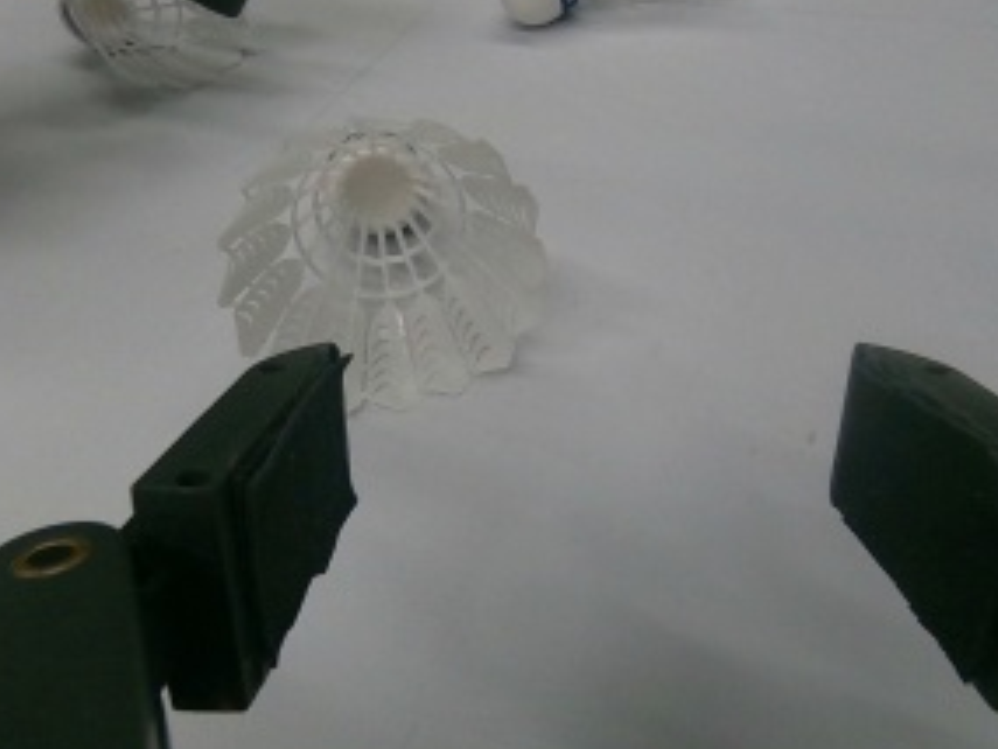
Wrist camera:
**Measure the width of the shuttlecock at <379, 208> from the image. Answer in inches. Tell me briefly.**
Side to side, the width of the shuttlecock at <379, 208> is about 2.5 inches.

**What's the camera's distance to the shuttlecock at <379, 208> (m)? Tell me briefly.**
The distance between the lens and the shuttlecock at <379, 208> is 0.162 metres.

